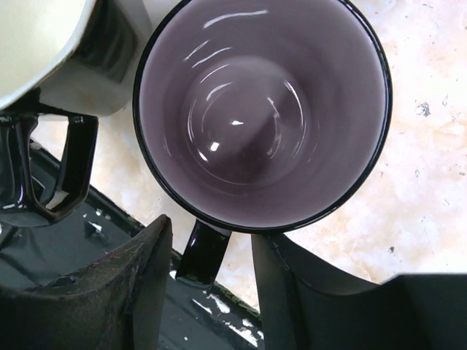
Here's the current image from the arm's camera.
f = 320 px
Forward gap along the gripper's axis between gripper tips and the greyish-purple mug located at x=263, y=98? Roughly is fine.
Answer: That'd be 2 inches.
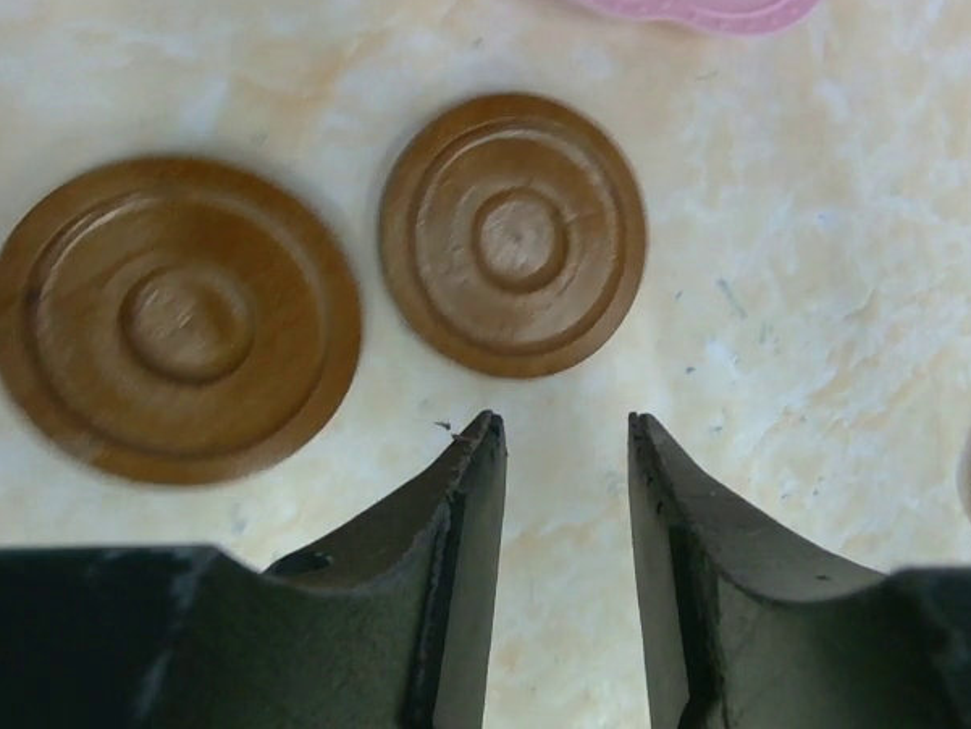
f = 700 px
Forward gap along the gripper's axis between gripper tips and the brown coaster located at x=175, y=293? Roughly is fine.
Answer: That'd be 3 inches.
